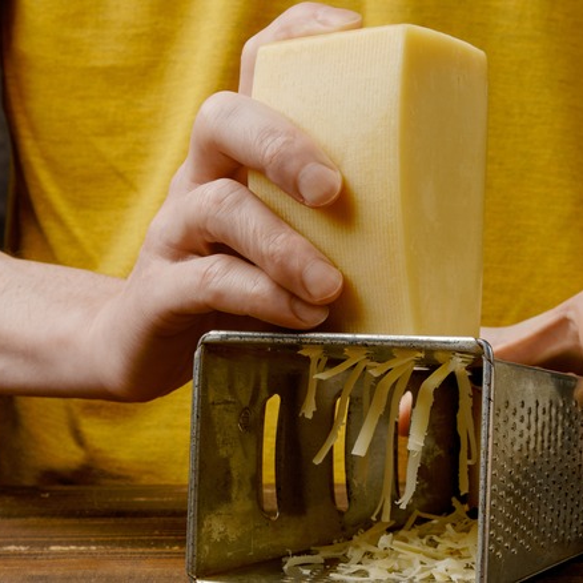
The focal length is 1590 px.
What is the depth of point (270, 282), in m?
0.65
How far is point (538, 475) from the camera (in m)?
0.70
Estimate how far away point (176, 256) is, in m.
0.69
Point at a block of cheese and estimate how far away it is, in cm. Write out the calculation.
Position in the image: (390, 171)
Edge pixels: (358, 29), (427, 333)
Size in the image = √((427 - 358)² + (333 - 29)²) = 312 px
True size ≈ 12.5 cm
Distance = focal length · true size / size in the image = 1590 · 12.5 / 312 = 63.7 cm
